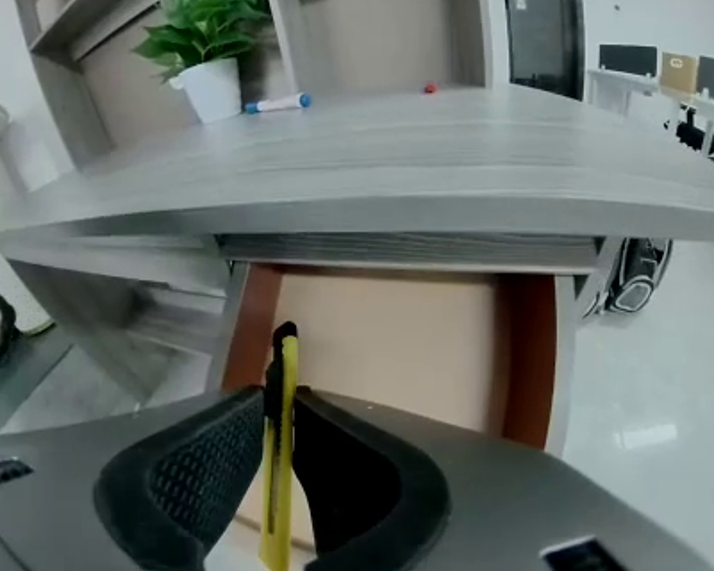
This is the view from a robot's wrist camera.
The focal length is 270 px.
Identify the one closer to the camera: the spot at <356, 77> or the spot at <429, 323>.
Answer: The spot at <429, 323>.
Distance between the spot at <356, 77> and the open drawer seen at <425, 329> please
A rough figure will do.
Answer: Approximately 42 centimetres.
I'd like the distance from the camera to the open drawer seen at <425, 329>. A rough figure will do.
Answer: Approximately 19 centimetres.
